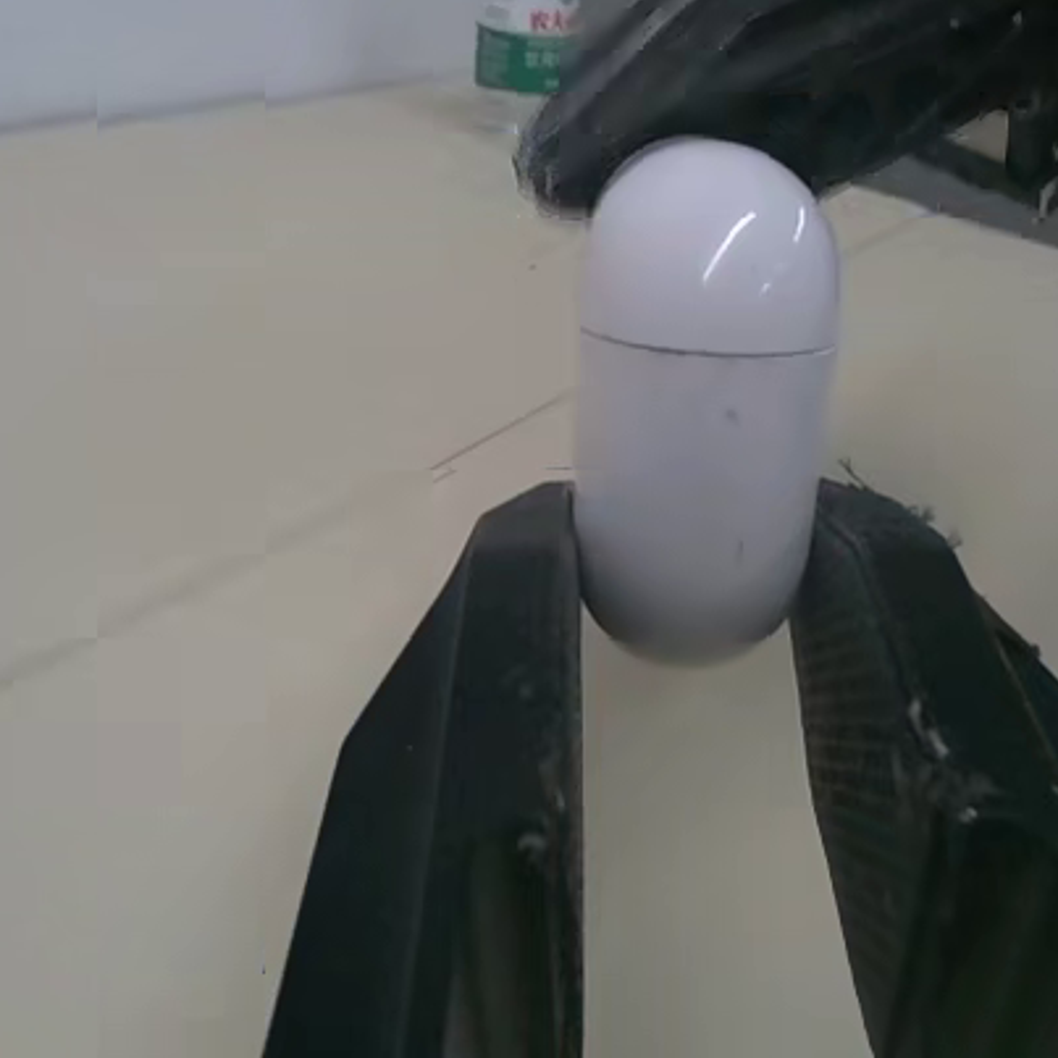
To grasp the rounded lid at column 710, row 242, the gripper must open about 2.0 cm.
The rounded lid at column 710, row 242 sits 7.9 cm from the camera.
